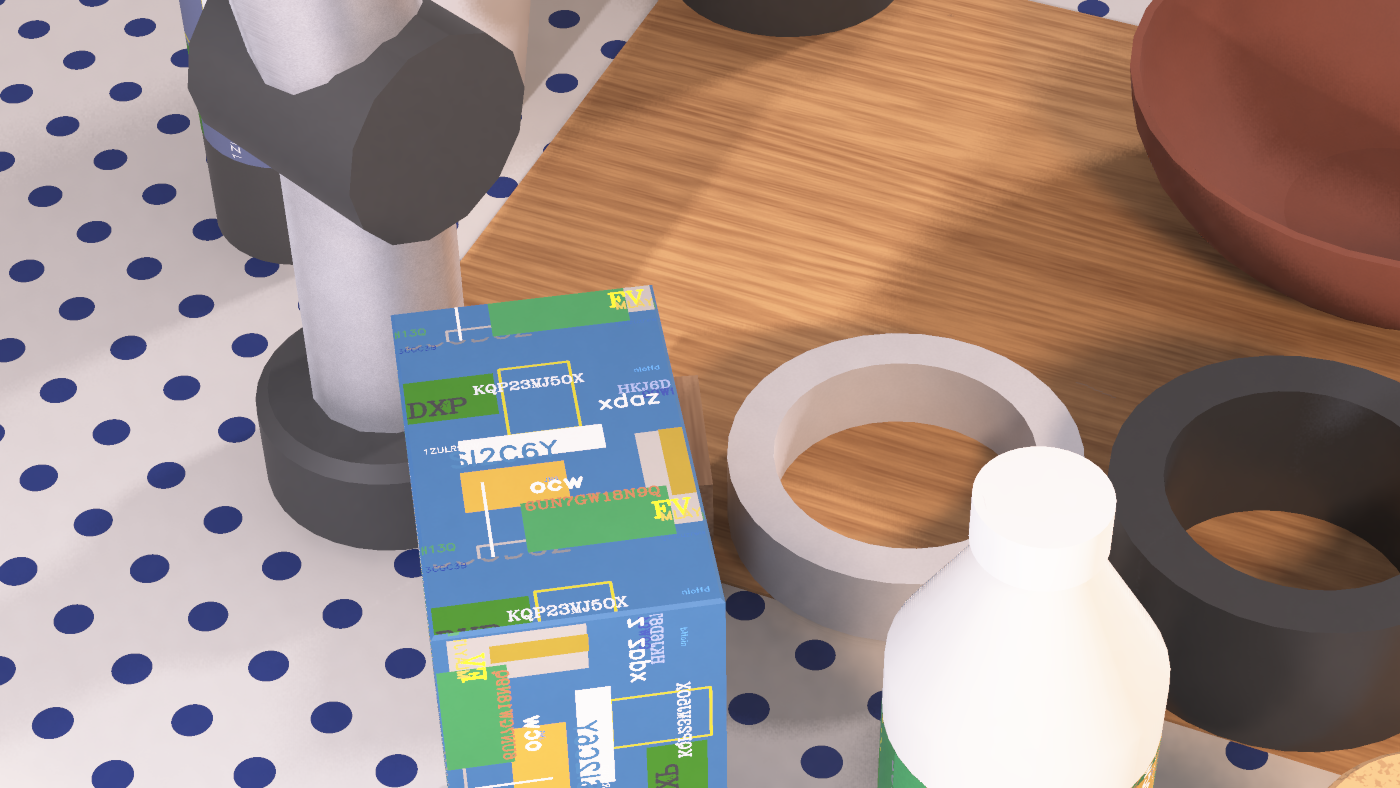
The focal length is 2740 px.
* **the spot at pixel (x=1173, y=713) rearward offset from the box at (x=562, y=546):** 18.2 centimetres
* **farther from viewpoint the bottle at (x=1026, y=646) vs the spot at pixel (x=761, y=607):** the spot at pixel (x=761, y=607)
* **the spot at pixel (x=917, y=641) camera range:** 59.8 centimetres
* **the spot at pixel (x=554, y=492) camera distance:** 57.8 centimetres
